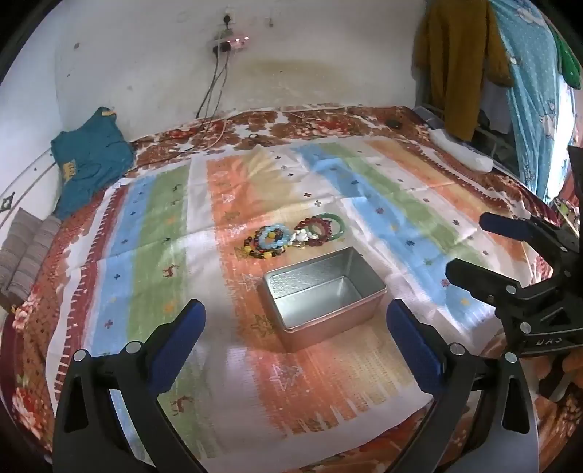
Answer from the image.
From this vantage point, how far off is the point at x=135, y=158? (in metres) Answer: 0.730 m
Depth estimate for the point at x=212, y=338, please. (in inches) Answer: 10.6 in
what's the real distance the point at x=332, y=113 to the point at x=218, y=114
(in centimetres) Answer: 57.7 cm
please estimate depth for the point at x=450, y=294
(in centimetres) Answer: 32.4 cm
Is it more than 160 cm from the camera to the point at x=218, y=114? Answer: No
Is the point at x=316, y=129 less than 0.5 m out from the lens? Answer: No
